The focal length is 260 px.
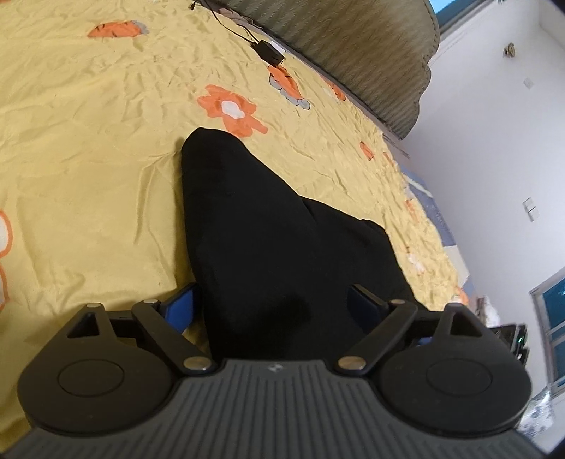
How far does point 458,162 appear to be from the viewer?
5.795 feet

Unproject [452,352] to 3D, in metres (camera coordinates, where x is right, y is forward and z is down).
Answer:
(0.050, 0.055, 0.036)

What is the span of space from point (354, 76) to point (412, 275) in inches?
52.48

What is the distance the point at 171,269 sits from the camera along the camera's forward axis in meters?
0.143

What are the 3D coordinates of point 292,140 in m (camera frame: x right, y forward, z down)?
(0.023, 0.351, -0.114)

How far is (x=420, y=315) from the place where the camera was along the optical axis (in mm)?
80

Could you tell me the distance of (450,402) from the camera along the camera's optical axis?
0.129 feet

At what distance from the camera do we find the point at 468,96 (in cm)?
166.2

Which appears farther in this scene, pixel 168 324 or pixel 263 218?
pixel 263 218

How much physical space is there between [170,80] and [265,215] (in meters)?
0.192

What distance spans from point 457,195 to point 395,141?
730 millimetres

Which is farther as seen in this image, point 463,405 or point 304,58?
point 304,58

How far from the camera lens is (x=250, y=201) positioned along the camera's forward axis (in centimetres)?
17.5

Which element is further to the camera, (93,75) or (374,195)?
(374,195)

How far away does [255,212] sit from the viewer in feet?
0.570

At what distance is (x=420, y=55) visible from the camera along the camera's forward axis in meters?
1.233

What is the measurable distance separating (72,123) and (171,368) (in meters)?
0.177

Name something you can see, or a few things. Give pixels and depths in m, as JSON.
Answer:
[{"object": "ribbed green headboard", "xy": [346, 49], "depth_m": 1.125}, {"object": "black pants", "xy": [261, 243], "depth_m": 0.164}, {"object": "yellow bed sheet", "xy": [89, 177], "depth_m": 0.132}]
